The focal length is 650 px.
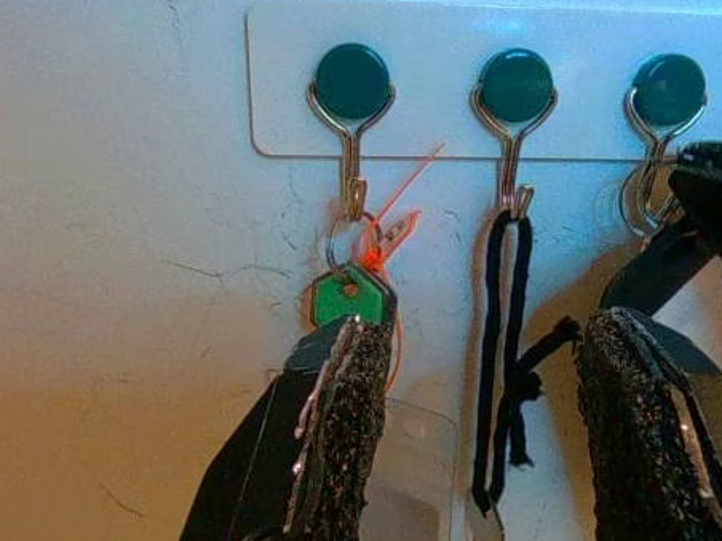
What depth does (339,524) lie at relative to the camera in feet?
0.262

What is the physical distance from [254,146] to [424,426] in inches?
2.85

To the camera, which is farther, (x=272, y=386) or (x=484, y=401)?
(x=484, y=401)

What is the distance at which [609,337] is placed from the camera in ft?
0.314

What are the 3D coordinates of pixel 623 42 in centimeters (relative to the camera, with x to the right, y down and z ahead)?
(5.3, -4.6, 12.6)

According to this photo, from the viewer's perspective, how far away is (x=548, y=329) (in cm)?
14.4

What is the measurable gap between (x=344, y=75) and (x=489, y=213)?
0.042 metres

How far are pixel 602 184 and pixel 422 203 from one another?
0.128 ft

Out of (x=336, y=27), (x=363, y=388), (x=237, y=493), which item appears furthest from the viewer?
(x=336, y=27)

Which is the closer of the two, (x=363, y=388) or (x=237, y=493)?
(x=237, y=493)

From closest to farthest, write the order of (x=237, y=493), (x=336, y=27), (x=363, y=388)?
(x=237, y=493) → (x=363, y=388) → (x=336, y=27)

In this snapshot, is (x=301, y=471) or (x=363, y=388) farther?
(x=363, y=388)

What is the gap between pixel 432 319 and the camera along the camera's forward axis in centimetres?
14.5

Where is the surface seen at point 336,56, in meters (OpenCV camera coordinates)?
(-0.005, -0.040, 0.123)

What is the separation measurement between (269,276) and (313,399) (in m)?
0.064

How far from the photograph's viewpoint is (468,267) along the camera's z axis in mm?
142

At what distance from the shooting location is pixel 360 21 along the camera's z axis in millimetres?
123

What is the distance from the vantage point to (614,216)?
138mm

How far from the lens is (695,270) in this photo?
5.32 inches

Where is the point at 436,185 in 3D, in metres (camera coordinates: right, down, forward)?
(0.016, -0.018, 0.136)

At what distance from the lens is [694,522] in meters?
0.065

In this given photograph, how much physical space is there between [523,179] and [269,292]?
0.060m

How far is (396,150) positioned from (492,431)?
67 mm
